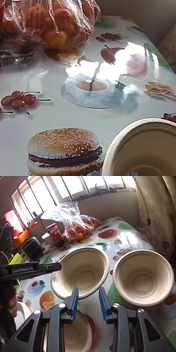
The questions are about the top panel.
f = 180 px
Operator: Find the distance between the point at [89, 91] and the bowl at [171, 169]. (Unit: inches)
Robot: 6.6
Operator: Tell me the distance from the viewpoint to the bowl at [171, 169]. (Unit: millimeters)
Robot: 162
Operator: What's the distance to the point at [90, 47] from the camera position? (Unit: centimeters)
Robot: 37.3
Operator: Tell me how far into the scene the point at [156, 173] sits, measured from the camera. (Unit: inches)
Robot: 6.5
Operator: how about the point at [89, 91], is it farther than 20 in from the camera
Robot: No
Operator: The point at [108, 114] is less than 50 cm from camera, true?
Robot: Yes
